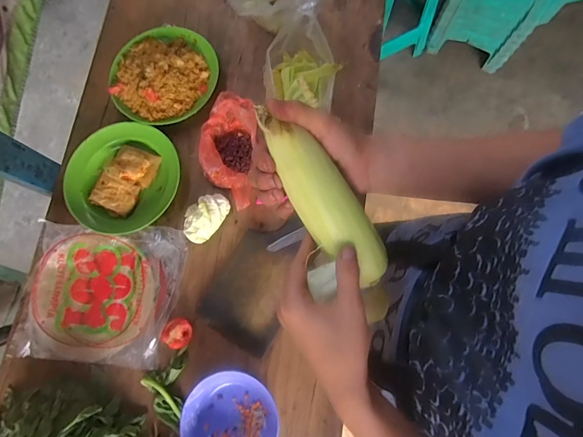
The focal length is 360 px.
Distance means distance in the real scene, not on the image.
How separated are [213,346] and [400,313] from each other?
1.160 feet

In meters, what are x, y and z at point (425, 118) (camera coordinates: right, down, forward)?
(0.648, -0.482, 1.748)

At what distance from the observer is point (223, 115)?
26.71 inches

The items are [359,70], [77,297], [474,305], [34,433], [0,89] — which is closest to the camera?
[474,305]

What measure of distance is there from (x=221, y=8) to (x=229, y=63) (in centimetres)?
14.8

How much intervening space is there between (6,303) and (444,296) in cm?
134.6

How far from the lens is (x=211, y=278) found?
64.1 centimetres

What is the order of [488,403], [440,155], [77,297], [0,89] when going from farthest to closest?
1. [0,89]
2. [77,297]
3. [440,155]
4. [488,403]

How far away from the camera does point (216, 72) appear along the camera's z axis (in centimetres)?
73.7

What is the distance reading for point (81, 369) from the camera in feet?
2.067

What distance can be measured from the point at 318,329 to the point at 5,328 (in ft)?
3.672

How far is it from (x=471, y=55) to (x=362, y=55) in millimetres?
1298

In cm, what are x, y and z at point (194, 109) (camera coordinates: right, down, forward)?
(-19.5, -22.0, 72.9)

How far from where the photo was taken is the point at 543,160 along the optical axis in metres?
0.299

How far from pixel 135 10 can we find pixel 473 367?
1002 millimetres

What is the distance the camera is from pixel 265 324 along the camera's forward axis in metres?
0.609

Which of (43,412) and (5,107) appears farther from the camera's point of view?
(5,107)

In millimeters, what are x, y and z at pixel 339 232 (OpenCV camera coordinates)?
(44, 13, 330)

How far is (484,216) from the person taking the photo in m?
0.286

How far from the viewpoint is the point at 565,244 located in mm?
220

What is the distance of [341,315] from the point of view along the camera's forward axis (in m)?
0.307

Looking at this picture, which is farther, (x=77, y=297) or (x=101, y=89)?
(x=101, y=89)
